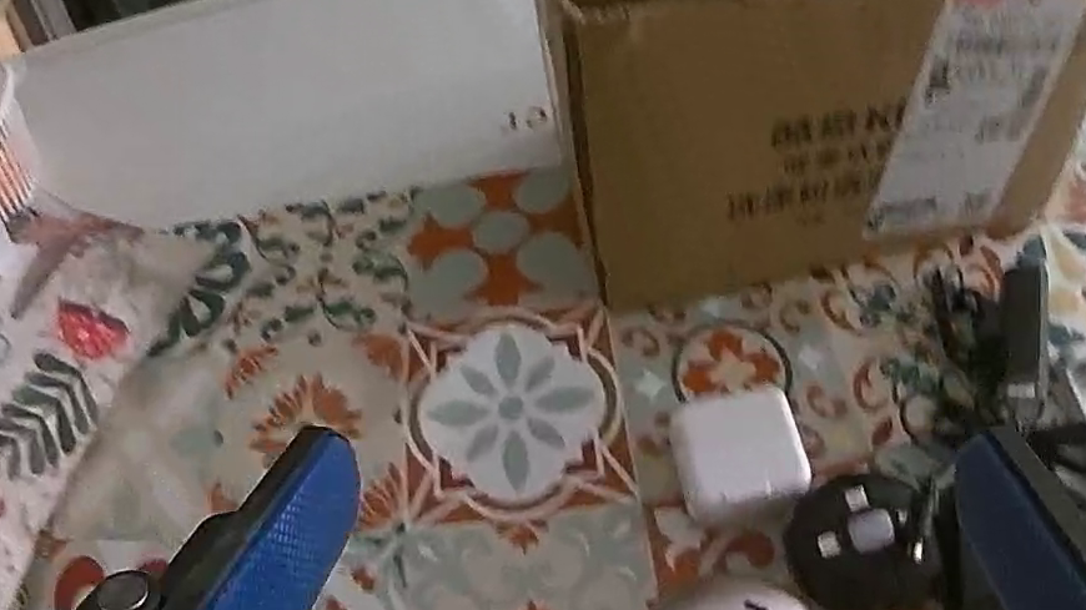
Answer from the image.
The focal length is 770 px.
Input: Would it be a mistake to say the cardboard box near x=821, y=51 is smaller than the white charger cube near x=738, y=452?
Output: Yes.
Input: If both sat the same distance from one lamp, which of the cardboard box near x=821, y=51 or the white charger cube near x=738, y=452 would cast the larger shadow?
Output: The cardboard box.
